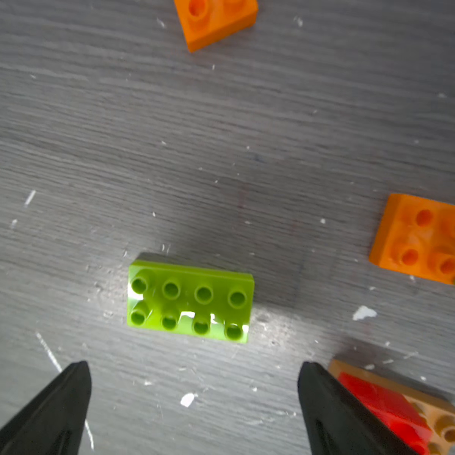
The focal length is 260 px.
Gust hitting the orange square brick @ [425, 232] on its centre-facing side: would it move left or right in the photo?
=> right
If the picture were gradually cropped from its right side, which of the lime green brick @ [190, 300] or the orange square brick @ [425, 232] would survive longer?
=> the lime green brick
